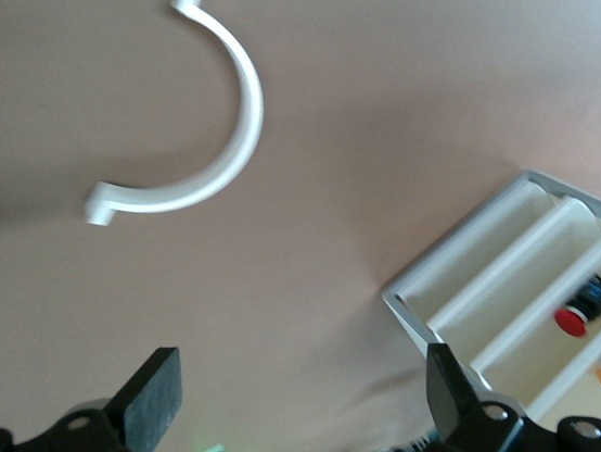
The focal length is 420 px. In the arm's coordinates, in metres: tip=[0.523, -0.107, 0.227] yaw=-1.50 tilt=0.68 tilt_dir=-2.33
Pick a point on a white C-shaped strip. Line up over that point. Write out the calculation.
White C-shaped strip: pixel (107, 199)
Where the gripper would land: (178, 137)
Gap right in the picture ~ -0.062 m
Gap up in the picture ~ -0.032 m
Picture right, in the arm's axes = (cos(yaw), sin(yaw)) = (cos(-1.50), sin(-1.50)) = (0.071, -0.997)
Picture up, in the arm's axes = (-sin(yaw), cos(yaw)) = (0.997, 0.071)
Move = gap right * picture right + gap up * picture up = -0.062 * (0.071, -0.997) + (-0.032) * (0.997, 0.071) = (-0.036, 0.060) m
New position = tip + move = (0.523, -0.107) + (-0.036, 0.060) = (0.487, -0.047) m
Distance to move = sqrt((-0.036)**2 + 0.060**2) = 0.070 m
Lined up before the move (within 0.02 m)? 0.070 >= 0.02, so no
